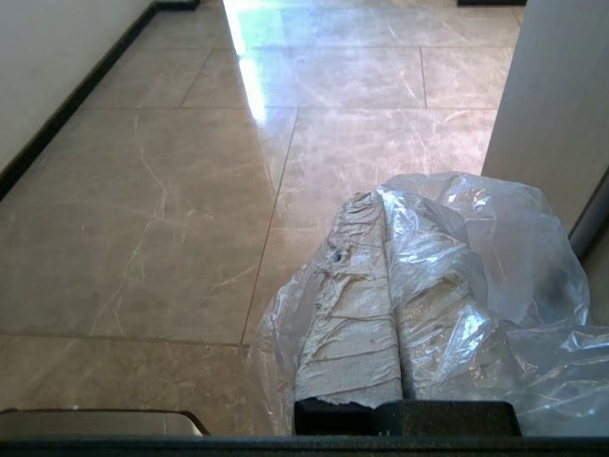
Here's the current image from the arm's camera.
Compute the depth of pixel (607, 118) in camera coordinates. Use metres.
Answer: That's 0.179 m.
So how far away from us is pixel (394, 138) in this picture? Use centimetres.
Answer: I'd say 119.5 cm.
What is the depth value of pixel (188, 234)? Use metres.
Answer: It's 1.040 m away.
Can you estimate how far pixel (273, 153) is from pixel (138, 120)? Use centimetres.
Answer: Around 49.8 cm.
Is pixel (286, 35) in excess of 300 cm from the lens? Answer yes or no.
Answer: no
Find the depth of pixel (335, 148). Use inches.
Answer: I'd say 47.0 in.
